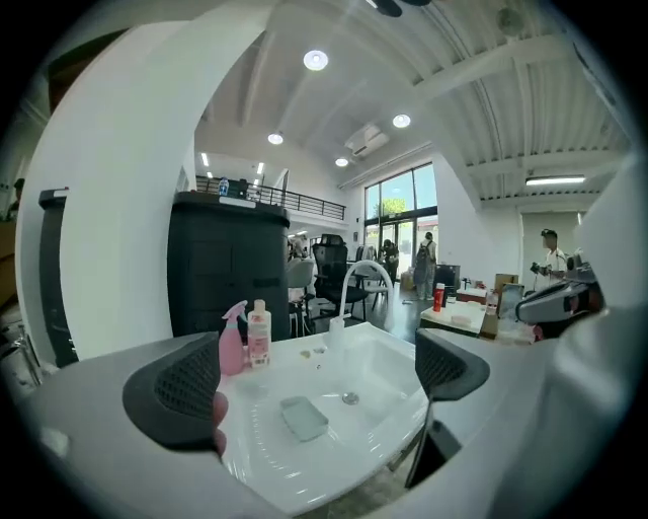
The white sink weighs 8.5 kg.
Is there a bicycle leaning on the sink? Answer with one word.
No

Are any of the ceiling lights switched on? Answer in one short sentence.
Yes, several ceiling lights are on.

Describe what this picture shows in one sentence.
A wide fisheye view shows a gripper's dark fingertips in front of a white sink with bottles beside it, in a bright, high-ceilinged workspace with chairs, tables and large windows.

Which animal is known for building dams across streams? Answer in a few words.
The beaver

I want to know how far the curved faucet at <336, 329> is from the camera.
54 centimeters

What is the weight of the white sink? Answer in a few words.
8.5 kg

